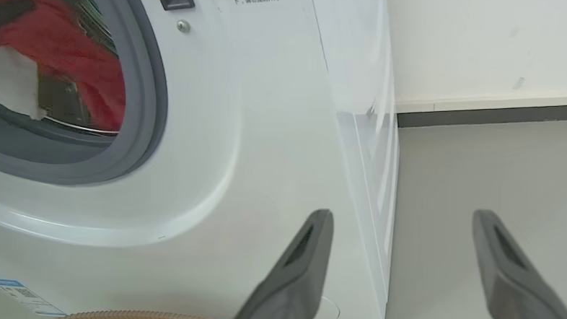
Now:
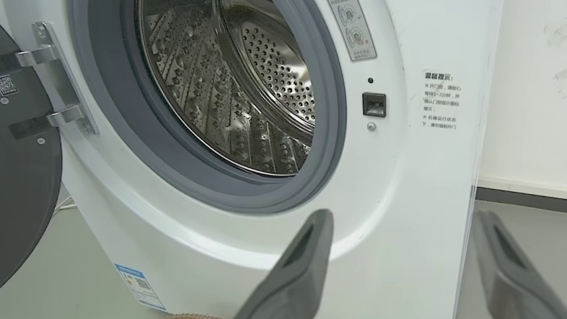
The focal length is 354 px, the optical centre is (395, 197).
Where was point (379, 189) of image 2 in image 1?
[228, 113]
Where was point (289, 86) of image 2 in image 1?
hidden
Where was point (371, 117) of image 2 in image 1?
[176, 11]
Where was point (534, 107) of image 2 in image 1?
[441, 10]
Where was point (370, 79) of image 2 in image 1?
out of view
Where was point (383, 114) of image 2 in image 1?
[190, 4]
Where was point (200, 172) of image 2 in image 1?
[24, 145]
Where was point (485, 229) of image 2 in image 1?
on the gripper
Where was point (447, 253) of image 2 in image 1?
[333, 177]
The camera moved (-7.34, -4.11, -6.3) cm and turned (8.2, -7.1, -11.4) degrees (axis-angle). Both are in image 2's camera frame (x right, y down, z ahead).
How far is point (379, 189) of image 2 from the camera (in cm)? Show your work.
In image 1: (228, 113)
Lens distortion: small
Without the rotation = (228, 113) rotated by (-8.2, 7.1, 11.4) degrees = (296, 143)
Shift in x = 296 - 379 = -83 px
Pixels from centre = 296 - 395 = -99 px
Depth = (focal length × move right - pixels from centre × move ahead) / shift = (354 × (-7.34) - (-99) × (-6.3)) / (-83) = (-2598.36 - 623.7) / (-83) = -3222.06 / (-83) = 38.8 cm
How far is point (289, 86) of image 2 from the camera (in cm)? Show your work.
In image 1: hidden, so can't triangulate
Depth ≈ 81.0 cm
